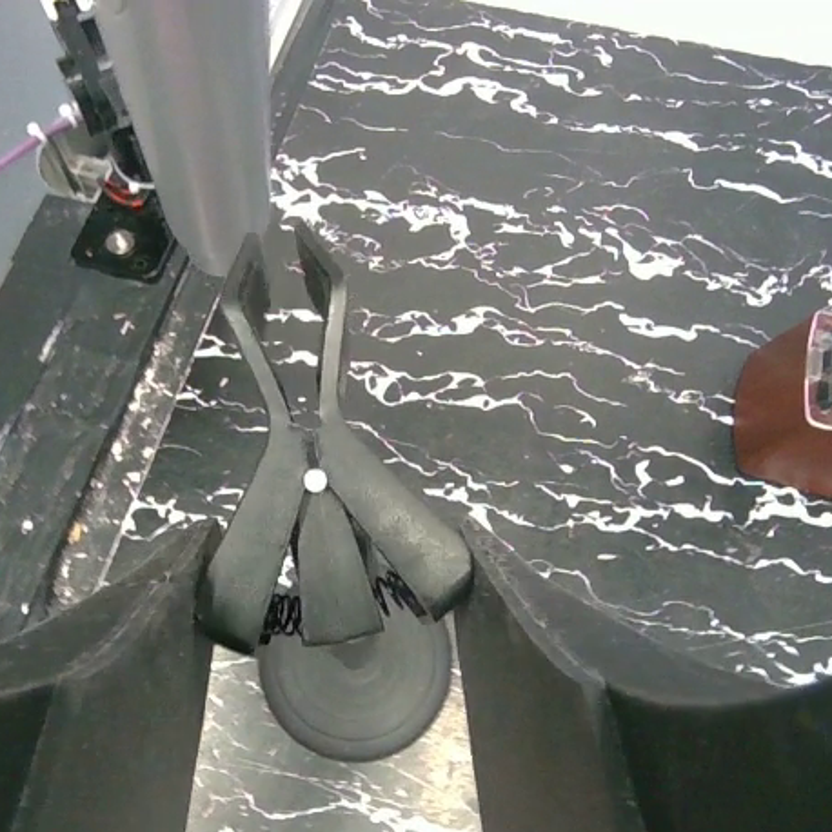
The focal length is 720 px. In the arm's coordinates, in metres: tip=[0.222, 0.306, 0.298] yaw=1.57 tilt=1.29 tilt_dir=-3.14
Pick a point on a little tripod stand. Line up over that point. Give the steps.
Little tripod stand: at (356, 691)
Going straight down, the gripper lands at: (337, 537)
Offset right in the image ≈ 0.010 m
Offset up in the image ≈ -0.006 m
Image right, in the arm's axes = (cos(yaw), sin(yaw)) = (cos(1.57), sin(1.57)) = (0.001, 1.000)
Image up, in the arm's axes = (-sin(yaw), cos(yaw)) = (-1.000, 0.001)
Move = offset right × image right + offset up × image up = 0.010 × (0.001, 1.000) + (-0.006) × (-1.000, 0.001) = (0.006, 0.010) m
Goal = tip + move = (0.222, 0.306) + (0.006, 0.010) = (0.228, 0.316) m
Length of the move = √(0.006² + 0.010²) = 0.012 m
Already lined up (within 0.02 m)? 0.012 < 0.02, so yes
